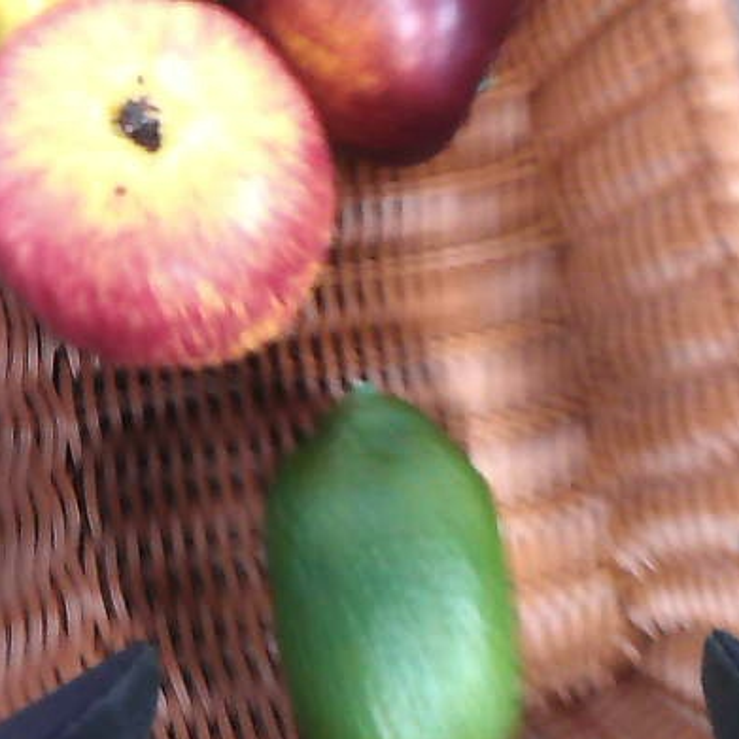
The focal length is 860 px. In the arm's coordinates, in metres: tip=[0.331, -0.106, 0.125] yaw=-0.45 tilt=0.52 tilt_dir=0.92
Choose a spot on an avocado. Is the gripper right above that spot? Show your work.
Avocado: at (392, 601)
Going straight down, the gripper lands at: (416, 642)
Gap right in the picture ≈ -0.003 m
Gap up in the picture ≈ 0.007 m
Picture right, in the arm's axes = (cos(yaw), sin(yaw)) = (cos(-0.45), sin(-0.45)) = (0.900, -0.435)
Picture up, in the arm's axes = (-sin(yaw), cos(yaw)) = (0.435, 0.900)
Move = gap right × picture right + gap up × picture up = -0.003 × (0.900, -0.435) + 0.007 × (0.435, 0.900) = (0.000, 0.008) m
New position = tip + move = (0.331, -0.106) + (0.000, 0.008) = (0.331, -0.098) m
Distance to move = √(0.000² + 0.008²) = 0.008 m
Lined up (within 0.02 m)? 0.008 < 0.02, so yes
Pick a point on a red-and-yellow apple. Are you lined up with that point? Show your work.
Red-and-yellow apple: at (146, 180)
Going straight down, the gripper lands at: (416, 642)
Gap right in the picture ≈ -0.048 m
Gap up in the picture ≈ 0.081 m
Picture right, in the arm's axes = (cos(yaw), sin(yaw)) = (cos(-0.45), sin(-0.45)) = (0.900, -0.435)
Picture up, in the arm's axes = (-sin(yaw), cos(yaw)) = (0.435, 0.900)
Move = gap right × picture right + gap up × picture up = -0.048 × (0.900, -0.435) + 0.081 × (0.435, 0.900) = (-0.008, 0.094) m
New position = tip + move = (0.331, -0.106) + (-0.008, 0.094) = (0.323, -0.012) m
Distance to move = √((-0.008)² + 0.094²) = 0.094 m
Lined up (within 0.02 m)? 0.094 ≥ 0.02, so no
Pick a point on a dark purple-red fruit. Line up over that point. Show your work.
Dark purple-red fruit: at (384, 65)
Going straight down, the gripper lands at: (416, 642)
Gap right in the picture ≈ -0.006 m
Gap up in the picture ≈ 0.117 m
Picture right, in the arm's axes = (cos(yaw), sin(yaw)) = (cos(-0.45), sin(-0.45)) = (0.900, -0.435)
Picture up, in the arm's axes = (-sin(yaw), cos(yaw)) = (0.435, 0.900)
Move = gap right × picture right + gap up × picture up = -0.006 × (0.900, -0.435) + 0.117 × (0.435, 0.900) = (0.045, 0.108) m
New position = tip + move = (0.331, -0.106) + (0.045, 0.108) = (0.376, 0.002) m
Distance to move = √(0.045² + 0.108²) = 0.117 m
Lined up before moving (within 0.02 m)? 0.117 ≥ 0.02, so no
